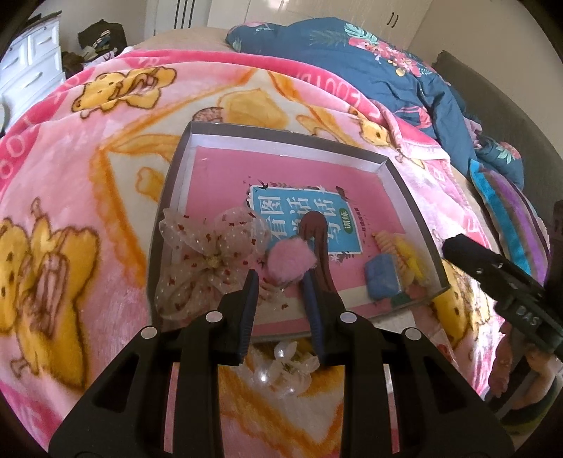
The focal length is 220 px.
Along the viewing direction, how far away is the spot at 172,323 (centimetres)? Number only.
12
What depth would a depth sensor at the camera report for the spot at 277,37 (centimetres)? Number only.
46
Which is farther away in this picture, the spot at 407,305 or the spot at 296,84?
spot at 296,84
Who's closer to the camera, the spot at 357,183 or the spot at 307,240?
spot at 307,240
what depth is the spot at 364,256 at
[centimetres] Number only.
23
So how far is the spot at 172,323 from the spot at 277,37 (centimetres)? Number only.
70
